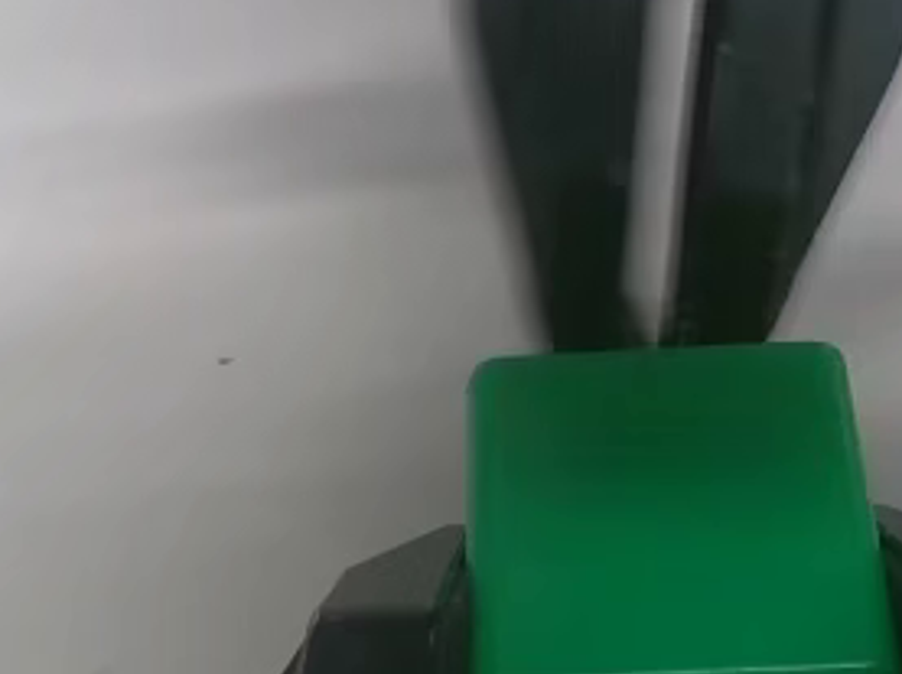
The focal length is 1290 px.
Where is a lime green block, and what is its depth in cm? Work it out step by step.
Position in the image: (672, 535)
Opposite edges: (473, 611), (882, 590)
Span in the image = √((882 − 473)² + (611 − 590)²) = 410 px
True span ≈ 2.6 cm
Distance = focal length × true span ÷ span in the image = 1290 × 2.6 ÷ 410 = 8.2 cm
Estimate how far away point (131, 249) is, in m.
0.154
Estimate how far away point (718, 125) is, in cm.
9.7
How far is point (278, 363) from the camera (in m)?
0.139
